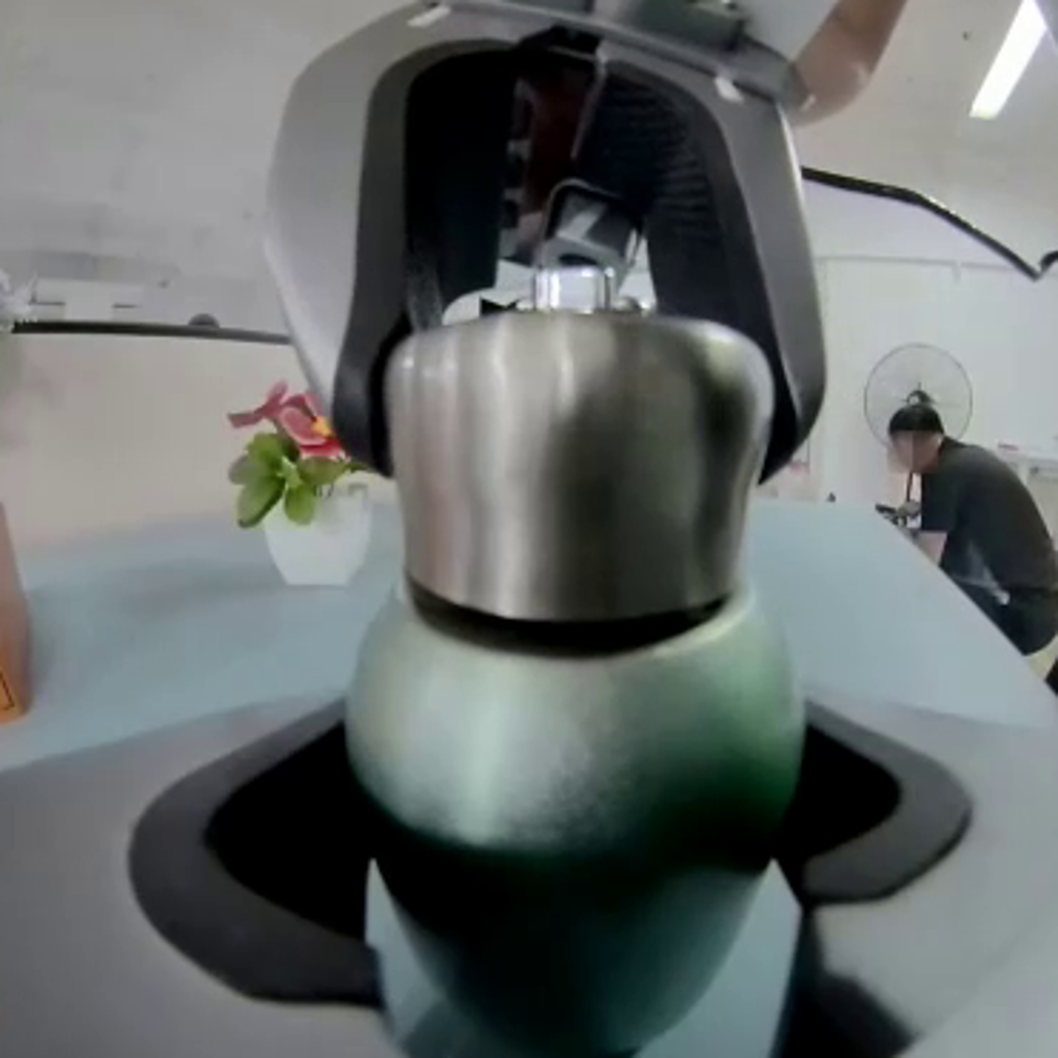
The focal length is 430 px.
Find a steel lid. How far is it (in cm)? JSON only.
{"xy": [577, 469], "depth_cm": 6.0}
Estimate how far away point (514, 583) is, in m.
0.065
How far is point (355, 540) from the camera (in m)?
0.306
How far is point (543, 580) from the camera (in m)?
0.064
